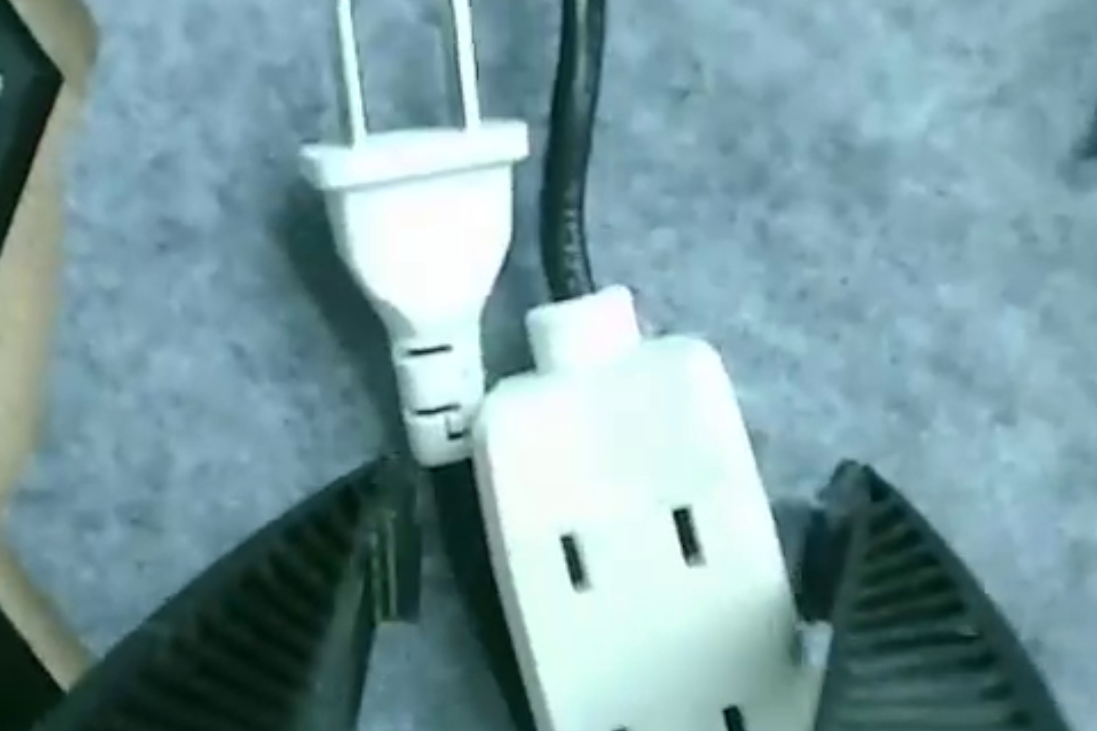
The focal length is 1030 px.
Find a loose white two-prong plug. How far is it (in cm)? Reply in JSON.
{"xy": [415, 200], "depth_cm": 11.3}
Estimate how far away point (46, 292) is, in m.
0.128
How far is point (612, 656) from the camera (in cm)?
11.4
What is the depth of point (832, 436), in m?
0.118
